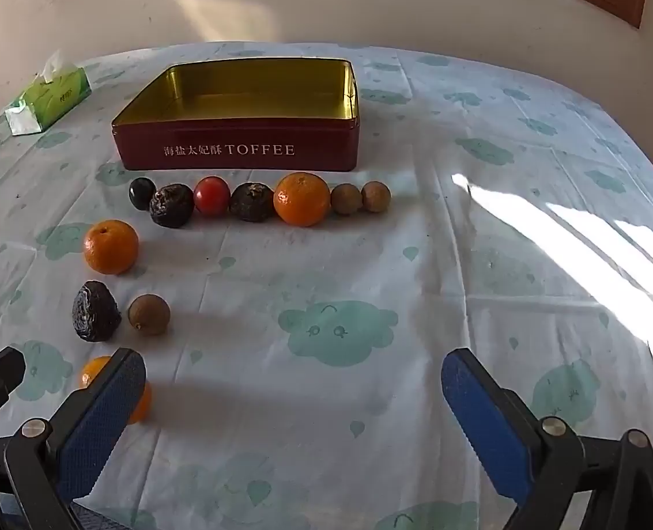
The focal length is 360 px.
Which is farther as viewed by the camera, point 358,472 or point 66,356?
point 66,356

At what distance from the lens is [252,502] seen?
141mm

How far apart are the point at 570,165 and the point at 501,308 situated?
0.908 ft

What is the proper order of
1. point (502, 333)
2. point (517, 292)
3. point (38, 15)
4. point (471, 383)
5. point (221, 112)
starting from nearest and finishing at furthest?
1. point (471, 383)
2. point (502, 333)
3. point (517, 292)
4. point (221, 112)
5. point (38, 15)

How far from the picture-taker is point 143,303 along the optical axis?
0.608 feet

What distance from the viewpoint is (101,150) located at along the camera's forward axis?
335 millimetres

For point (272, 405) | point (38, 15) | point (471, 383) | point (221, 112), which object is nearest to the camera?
point (471, 383)

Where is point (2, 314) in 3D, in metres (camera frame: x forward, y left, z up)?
(0.190, 0.252, -0.043)

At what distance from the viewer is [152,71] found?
512mm

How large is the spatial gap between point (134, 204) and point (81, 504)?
0.750 ft

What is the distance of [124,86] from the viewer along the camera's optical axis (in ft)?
1.533

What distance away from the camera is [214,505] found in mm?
138

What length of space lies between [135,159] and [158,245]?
11.8 cm

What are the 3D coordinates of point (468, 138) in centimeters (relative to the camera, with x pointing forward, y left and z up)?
(36.1, -16.4, 14.0)

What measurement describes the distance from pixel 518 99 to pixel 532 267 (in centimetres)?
39.0

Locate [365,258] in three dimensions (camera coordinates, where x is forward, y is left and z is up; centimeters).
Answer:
(24.3, -2.7, 0.4)

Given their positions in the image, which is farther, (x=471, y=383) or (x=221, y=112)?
(x=221, y=112)

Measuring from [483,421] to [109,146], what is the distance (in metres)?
0.430

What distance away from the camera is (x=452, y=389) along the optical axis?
0.103 meters

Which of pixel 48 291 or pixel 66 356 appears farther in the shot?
pixel 48 291

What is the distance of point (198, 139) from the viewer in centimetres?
28.3

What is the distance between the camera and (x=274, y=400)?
0.178 metres

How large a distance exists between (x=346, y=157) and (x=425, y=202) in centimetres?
7.8
